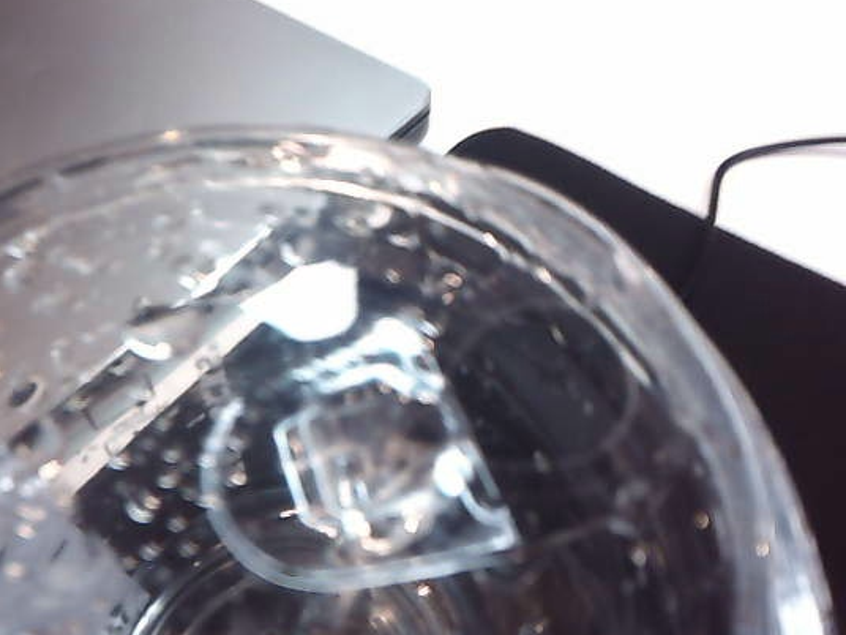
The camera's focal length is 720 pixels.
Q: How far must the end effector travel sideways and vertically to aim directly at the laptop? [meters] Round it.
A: Move 0.12 meters left and 0.02 meters up.
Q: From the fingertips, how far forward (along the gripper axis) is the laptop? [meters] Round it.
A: Roughly 0.22 meters ahead of the tips.
